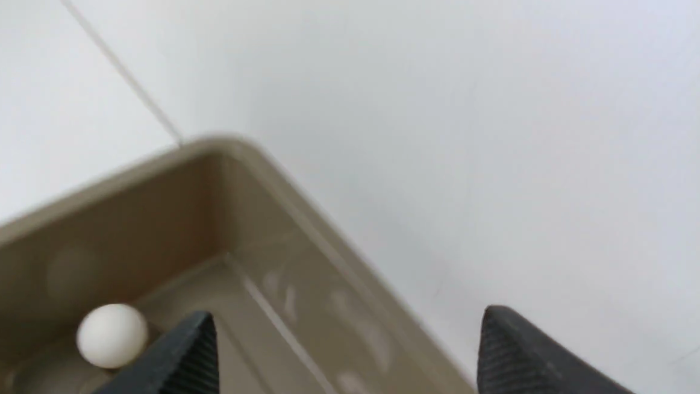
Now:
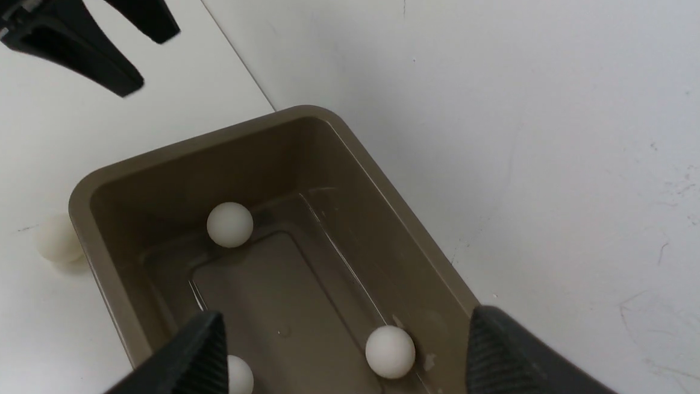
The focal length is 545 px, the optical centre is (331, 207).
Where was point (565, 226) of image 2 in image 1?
[576, 247]
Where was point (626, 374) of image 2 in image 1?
out of view
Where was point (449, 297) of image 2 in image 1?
[427, 375]
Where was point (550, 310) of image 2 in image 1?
hidden
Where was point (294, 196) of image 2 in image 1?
[218, 262]
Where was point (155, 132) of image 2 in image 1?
[35, 208]
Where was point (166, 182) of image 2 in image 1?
[18, 272]
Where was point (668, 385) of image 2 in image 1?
out of view
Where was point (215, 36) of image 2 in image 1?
[114, 86]
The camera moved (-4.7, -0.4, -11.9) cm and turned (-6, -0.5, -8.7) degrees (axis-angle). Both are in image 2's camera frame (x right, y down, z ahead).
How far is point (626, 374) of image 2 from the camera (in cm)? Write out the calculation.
In image 1: out of view, so can't triangulate
Depth by eye ≈ 31.0 cm
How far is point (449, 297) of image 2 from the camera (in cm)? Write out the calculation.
In image 1: (427, 375)
Lens distortion: small
With the camera's turn undone = (427, 375) rotated by (6, 0.5, 8.7) degrees = (408, 327)
Parallax in x = 408 - 449 = -41 px
Pixels from centre = 408 - 331 = 77 px
Depth = (focal length · move right - pixels from centre · move ahead) / parallax = (545 · (-4.7) - 77 · (-11.9)) / (-41) = (-2561.5 - (-916.3)) / (-41) = -1645.2 / (-41) = 40.1 cm
